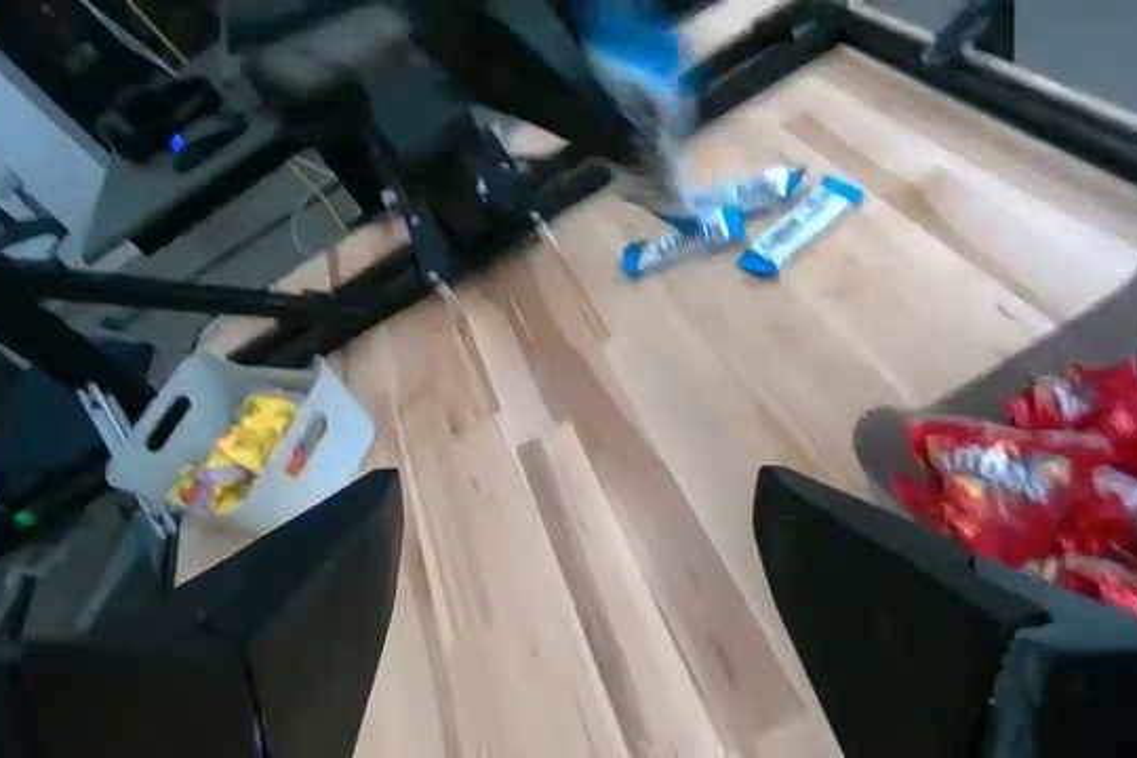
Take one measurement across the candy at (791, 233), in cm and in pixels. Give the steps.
True size ≈ 10.3 cm
Edge pixels: (747, 271), (851, 183)
Size in the image = √((851 − 747)² + (271 − 183)²) = 136 px
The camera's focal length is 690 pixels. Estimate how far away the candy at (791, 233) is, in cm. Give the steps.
Depth = focal length × true size ÷ size in the image = 690 × 10.3 ÷ 136 = 52.3 cm
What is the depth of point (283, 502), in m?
0.490
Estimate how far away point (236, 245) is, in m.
2.991
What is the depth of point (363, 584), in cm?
8.7
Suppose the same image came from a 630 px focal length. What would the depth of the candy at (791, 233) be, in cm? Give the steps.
Depth = focal length × true size ÷ size in the image = 630 × 10.3 ÷ 136 = 47.7 cm
